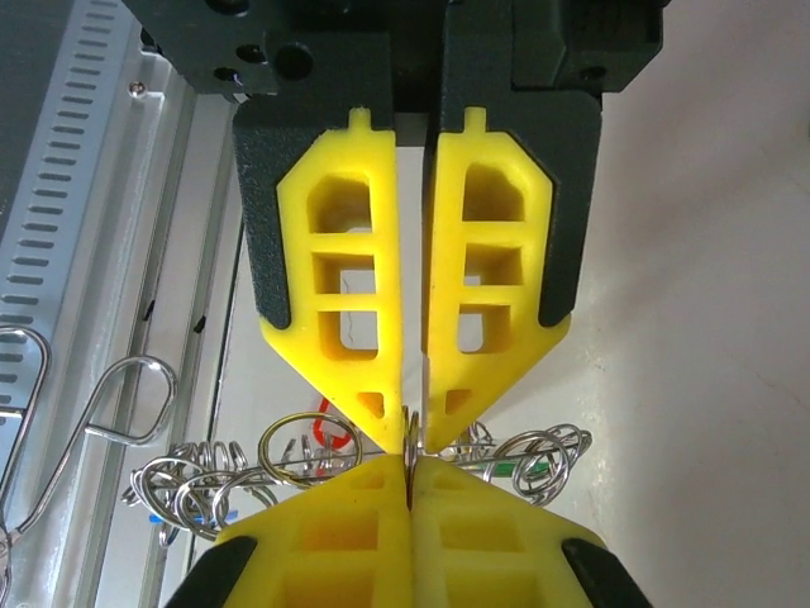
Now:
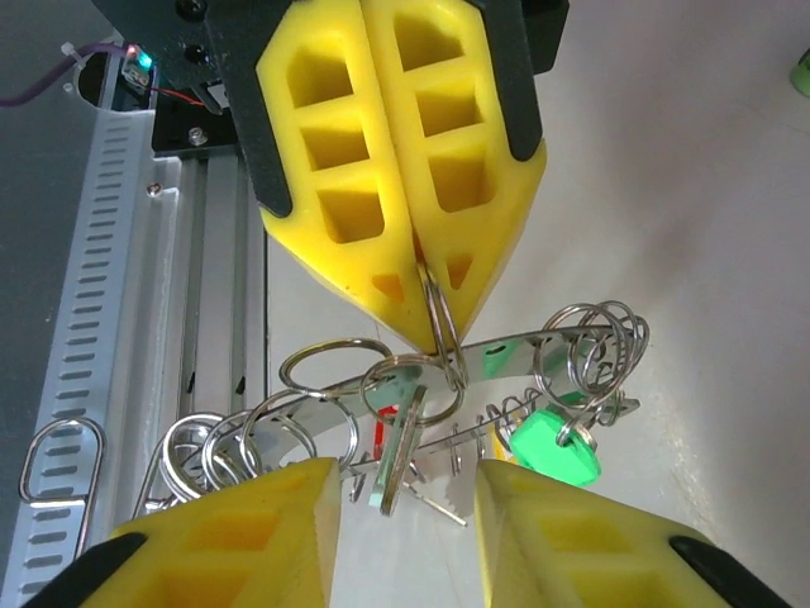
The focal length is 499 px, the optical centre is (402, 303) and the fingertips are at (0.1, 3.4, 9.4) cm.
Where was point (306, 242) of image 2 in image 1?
[299, 353]
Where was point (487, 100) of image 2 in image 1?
[532, 268]
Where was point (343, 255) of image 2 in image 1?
[333, 370]
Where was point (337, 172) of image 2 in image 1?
[340, 299]
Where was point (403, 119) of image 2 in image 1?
[443, 263]
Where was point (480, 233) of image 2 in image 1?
[485, 377]
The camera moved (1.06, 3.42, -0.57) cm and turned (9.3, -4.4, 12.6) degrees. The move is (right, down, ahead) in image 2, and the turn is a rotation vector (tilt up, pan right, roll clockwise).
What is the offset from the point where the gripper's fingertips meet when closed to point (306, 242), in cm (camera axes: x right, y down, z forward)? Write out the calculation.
Same point in image 1: (299, 353)
Lens distortion: small
Corrected for the turn = (299, 353) rotated by (-9.3, 4.4, -12.6) degrees = (358, 453)
Parallax in y = 453 - 242 = 211 px
Pixels from centre = 453 - 303 = 150 px
Depth = (focal length * move down - pixels from centre * move ahead) / parallax = (499 * 3.42 - 150 * (-0.57)) / 211 = (1706.58 - (-85.5)) / 211 = 1792.08 / 211 = 8.5 cm
Right of the camera = (x - centre x) * depth / focal length = (306 - 402) * 8.5 / 499 = -1.6 cm
Down from the camera = (y - centre y) * depth / focal length = (242 - 303) * 8.5 / 499 = -1.0 cm
Offset = (right, down, depth) - fingertips = (-1.6, -1.0, 8.5) - (0.1, 3.4, 9.4) = (-1.7, -4.4, -0.9) cm
If I closed now, would that point be between the fingertips? no
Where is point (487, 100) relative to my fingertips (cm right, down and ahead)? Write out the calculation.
Same point in image 1: (532, 268)
Lens distortion: small
Corrected for the turn = (532, 268) rotated by (-9.3, 4.4, -12.6) degrees = (571, 316)
Parallax in y = 316 - 100 = 216 px
Pixels from centre = 316 - 303 = 13 px
Depth = (focal length * move down - pixels from centre * move ahead) / parallax = (499 * 3.42 - 13 * (-0.57)) / 216 = (1706.58 - (-7.41)) / 216 = 1713.99 / 216 = 7.9 cm
Right of the camera = (x - centre x) * depth / focal length = (487 - 402) * 7.9 / 499 = 1.3 cm
Down from the camera = (y - centre y) * depth / focal length = (100 - 303) * 7.9 / 499 = -3.2 cm
Offset = (right, down, depth) - fingertips = (1.3, -3.2, 7.9) - (0.1, 3.4, 9.4) = (1.2, -6.6, -1.5) cm
If I closed now, would that point be between the fingertips? no
